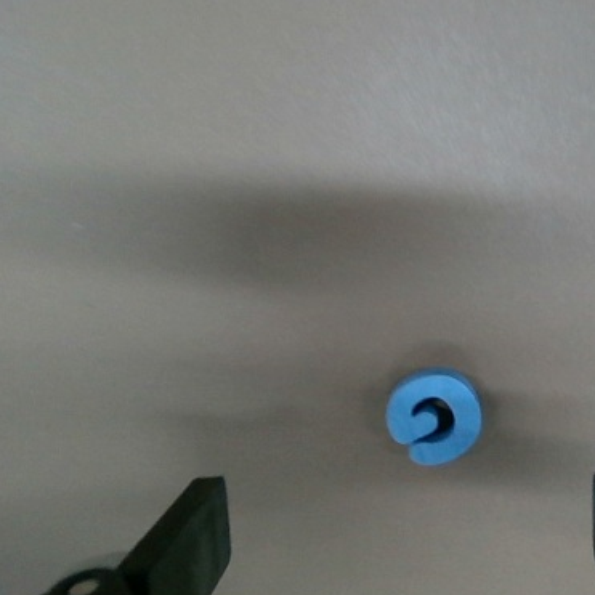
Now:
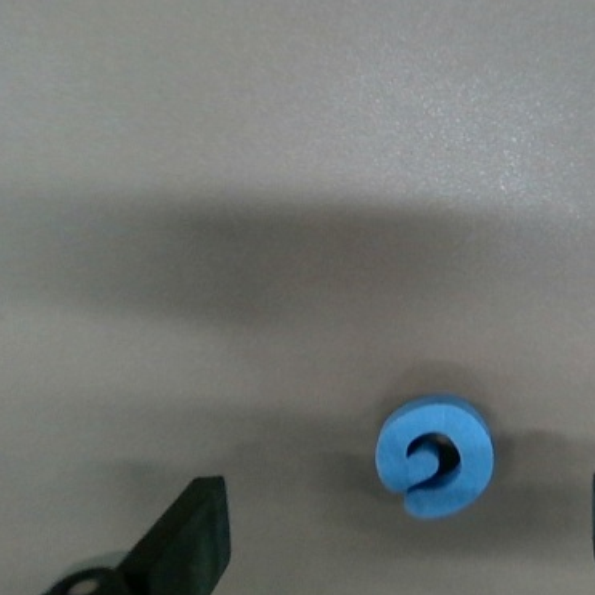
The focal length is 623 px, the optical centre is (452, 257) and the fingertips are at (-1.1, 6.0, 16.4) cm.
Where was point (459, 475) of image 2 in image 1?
[454, 432]
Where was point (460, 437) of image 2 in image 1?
[455, 403]
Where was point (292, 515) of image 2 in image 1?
[320, 458]
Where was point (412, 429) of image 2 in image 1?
[416, 394]
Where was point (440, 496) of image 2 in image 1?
[439, 447]
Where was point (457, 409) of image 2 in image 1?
[453, 379]
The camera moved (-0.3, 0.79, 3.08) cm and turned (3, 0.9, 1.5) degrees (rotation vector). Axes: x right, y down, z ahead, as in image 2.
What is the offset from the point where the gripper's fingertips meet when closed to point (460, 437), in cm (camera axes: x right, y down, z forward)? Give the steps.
Same point in image 1: (455, 403)
Lens distortion: small
Corrected for the turn = (455, 403) rotated by (-3, -0.9, -1.5) degrees = (449, 438)
Shift in x = 449 − 460 = -11 px
Pixels from centre = 449 − 452 = -3 px
Depth = (focal length × move right − pixels from centre × move ahead) / shift = (623 × (-0.3) − (-3) × 3.08) / (-11) = (-186.9 − (-9.24)) / (-11) = -177.66 / (-11) = 16.2 cm
Right of the camera = (x − centre x) × depth / focal length = (460 − 452) × 16.2 / 623 = 0.2 cm
Down from the camera = (y − centre y) × depth / focal length = (437 − 257) × 16.2 / 623 = 4.7 cm
Offset = (right, down, depth) − fingertips = (0.2, 4.7, 16.2) − (-1.1, 6.0, 16.4) = (1.3, -1.3, -0.2) cm
Is that point where the fingertips would close? maybe
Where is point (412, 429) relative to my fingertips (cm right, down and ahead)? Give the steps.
Same point in image 1: (416, 394)
Lens distortion: small
Corrected for the turn = (416, 394) rotated by (-3, -0.9, -1.5) degrees = (410, 430)
Shift in x = 410 − 412 = -2 px, too small to triangulate
Depth ≈ 16.5 cm
Right of the camera = (x − centre x) × depth / focal length = (412 − 452) × 16.5 / 623 = -1.1 cm
Down from the camera = (y − centre y) × depth / focal length = (429 − 257) × 16.5 / 623 = 4.6 cm
Offset = (right, down, depth) − fingertips = (-1.1, 4.6, 16.5) − (-1.1, 6.0, 16.4) = (0.0, -1.4, 0.1) cm
Is that point where the fingertips would close? maybe
